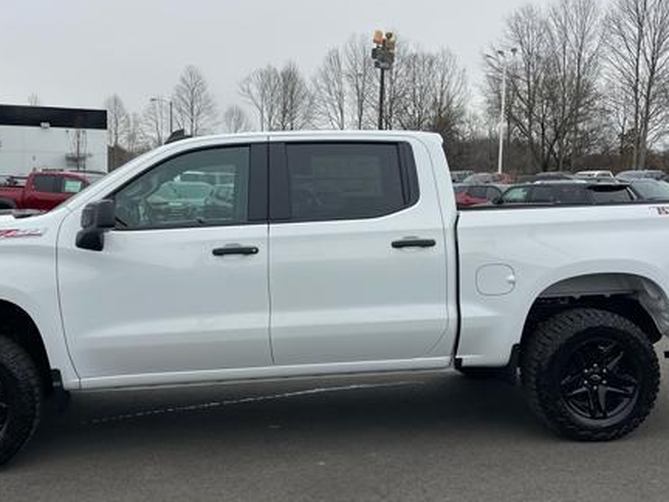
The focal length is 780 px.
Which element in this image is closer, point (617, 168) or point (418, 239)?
point (418, 239)

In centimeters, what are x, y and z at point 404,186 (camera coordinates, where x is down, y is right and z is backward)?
(-40, 43, -487)

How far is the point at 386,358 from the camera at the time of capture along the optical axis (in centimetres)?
483

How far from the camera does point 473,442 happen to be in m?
5.10

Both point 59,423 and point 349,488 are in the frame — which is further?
point 59,423

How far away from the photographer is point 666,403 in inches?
237

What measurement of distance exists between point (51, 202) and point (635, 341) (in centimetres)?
1566

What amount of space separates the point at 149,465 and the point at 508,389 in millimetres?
3099

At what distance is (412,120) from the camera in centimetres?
6131

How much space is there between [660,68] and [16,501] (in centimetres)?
5962

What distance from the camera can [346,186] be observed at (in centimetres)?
482

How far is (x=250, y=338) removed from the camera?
4.58 metres

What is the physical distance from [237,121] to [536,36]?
90.6ft

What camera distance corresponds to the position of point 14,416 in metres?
4.38

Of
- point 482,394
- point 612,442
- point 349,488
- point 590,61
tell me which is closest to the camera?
point 349,488

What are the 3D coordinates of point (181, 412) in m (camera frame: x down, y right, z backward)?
(1.18, -1.12, -5.69)

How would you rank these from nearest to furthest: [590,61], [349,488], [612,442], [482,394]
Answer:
[349,488] → [612,442] → [482,394] → [590,61]

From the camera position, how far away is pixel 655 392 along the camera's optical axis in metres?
5.11

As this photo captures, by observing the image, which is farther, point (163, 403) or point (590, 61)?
point (590, 61)

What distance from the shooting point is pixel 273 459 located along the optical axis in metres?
4.75

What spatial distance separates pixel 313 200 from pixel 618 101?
192 ft

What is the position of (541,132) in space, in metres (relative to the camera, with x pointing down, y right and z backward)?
(-8.76, 15.23, -58.87)

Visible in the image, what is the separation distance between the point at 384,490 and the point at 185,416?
1907 millimetres
